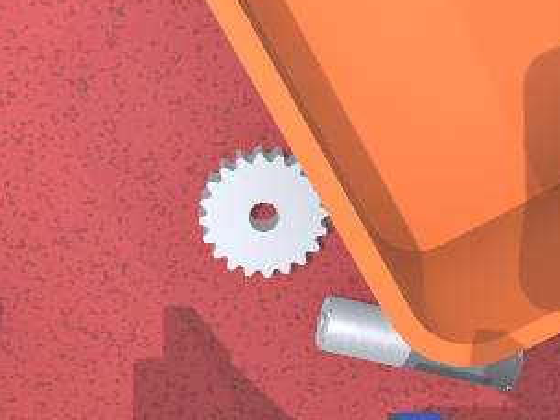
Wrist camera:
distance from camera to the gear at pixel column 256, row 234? 11.4 in.
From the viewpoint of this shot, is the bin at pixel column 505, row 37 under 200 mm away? No.
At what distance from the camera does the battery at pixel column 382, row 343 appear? 11.7 in.
